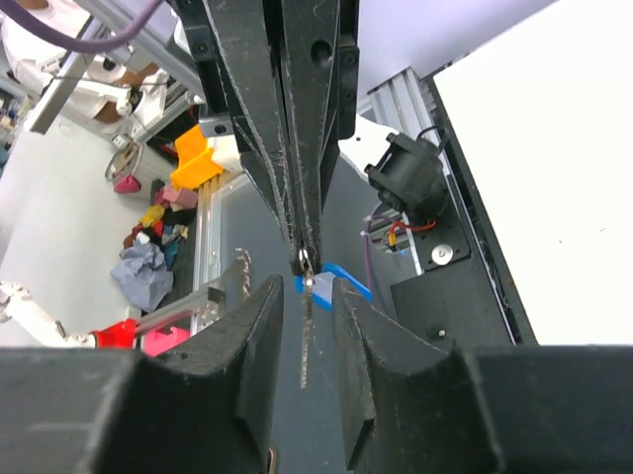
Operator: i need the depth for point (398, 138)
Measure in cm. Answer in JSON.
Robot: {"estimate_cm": 46.6}
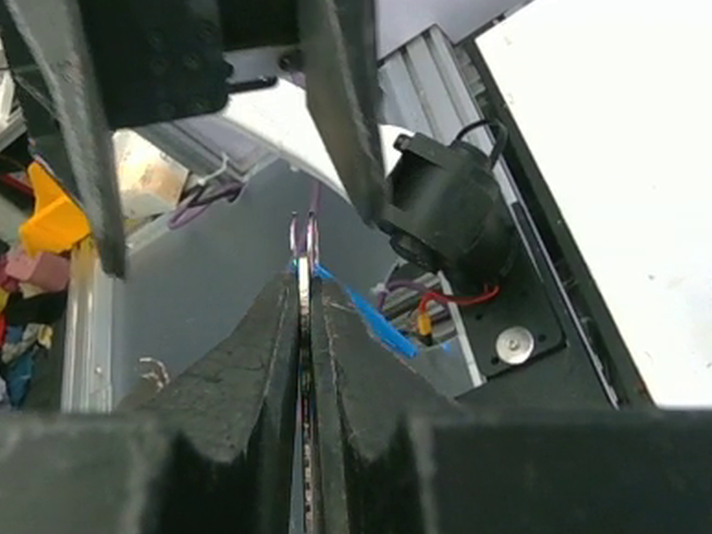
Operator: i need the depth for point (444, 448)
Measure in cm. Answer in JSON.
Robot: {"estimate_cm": 3.7}
